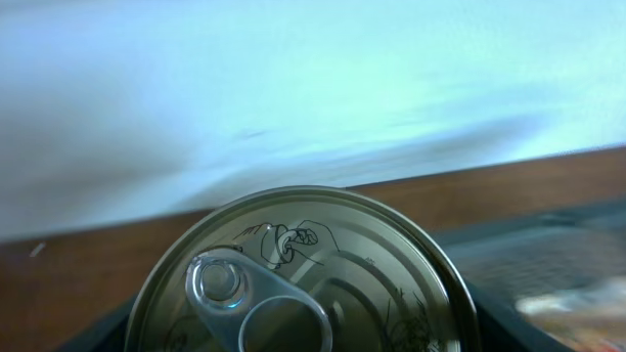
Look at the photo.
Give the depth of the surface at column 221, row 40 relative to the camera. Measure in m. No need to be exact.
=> 0.30 m
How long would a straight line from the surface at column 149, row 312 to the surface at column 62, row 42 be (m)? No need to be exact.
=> 0.32 m
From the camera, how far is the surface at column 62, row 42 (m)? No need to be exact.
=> 0.29 m
